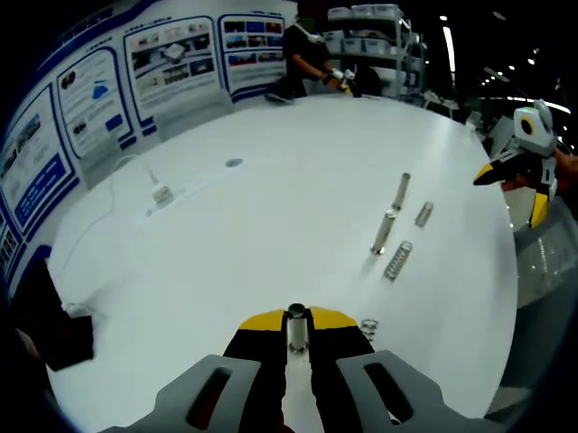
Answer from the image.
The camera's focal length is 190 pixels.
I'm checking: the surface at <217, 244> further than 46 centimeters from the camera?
No.
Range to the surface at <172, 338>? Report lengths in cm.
14.2 centimeters.
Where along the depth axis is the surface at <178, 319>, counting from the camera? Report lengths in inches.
6.2 inches.
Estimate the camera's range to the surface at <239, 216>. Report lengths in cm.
26.8 centimeters.
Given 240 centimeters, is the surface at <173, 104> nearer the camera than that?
Yes.
